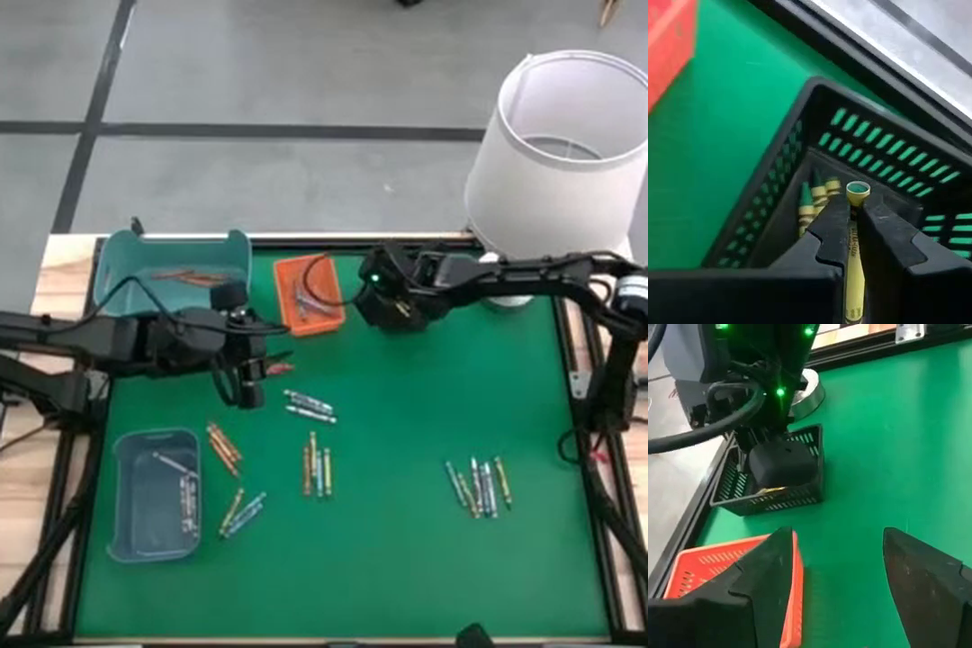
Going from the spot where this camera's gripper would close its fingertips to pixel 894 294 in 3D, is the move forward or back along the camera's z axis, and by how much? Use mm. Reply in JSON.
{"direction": "back", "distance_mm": 42}

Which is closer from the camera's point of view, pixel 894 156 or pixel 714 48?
pixel 894 156

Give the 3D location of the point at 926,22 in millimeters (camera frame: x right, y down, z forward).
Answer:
(585, -697, 1413)

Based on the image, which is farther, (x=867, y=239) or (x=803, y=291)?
(x=867, y=239)

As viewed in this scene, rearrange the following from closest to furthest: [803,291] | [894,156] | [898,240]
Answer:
[803,291] → [898,240] → [894,156]

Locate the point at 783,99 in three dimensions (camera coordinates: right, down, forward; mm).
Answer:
(-17, -41, 193)

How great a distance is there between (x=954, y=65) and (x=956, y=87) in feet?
0.42

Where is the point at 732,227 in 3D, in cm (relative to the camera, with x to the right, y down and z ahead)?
(-2.9, 2.5, 11.3)

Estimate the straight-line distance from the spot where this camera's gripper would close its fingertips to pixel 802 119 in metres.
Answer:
0.05

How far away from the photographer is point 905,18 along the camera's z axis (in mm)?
1394

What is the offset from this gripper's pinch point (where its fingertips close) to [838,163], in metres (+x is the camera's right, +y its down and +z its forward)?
(-0.001, -0.017, 0.072)

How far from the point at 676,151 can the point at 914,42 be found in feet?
4.70

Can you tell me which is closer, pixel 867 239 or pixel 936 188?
pixel 867 239

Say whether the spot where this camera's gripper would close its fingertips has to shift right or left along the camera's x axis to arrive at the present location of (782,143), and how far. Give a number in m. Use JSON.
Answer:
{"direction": "left", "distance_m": 0.030}

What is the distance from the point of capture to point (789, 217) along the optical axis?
168 millimetres

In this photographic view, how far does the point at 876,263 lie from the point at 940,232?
0.10 metres

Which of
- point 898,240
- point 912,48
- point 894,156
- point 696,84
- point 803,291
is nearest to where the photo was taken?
point 803,291

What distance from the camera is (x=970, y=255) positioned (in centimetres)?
13.5

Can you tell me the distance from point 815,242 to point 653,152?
135 millimetres

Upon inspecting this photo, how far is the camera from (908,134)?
0.468 feet

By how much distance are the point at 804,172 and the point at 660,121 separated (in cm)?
8.8

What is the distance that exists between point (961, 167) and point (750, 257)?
11.9cm

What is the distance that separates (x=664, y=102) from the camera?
17.8 cm

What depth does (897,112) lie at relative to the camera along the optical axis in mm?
204

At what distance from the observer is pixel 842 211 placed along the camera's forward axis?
0.09 metres

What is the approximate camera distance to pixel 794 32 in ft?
0.68

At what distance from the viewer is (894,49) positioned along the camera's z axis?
132.3 cm
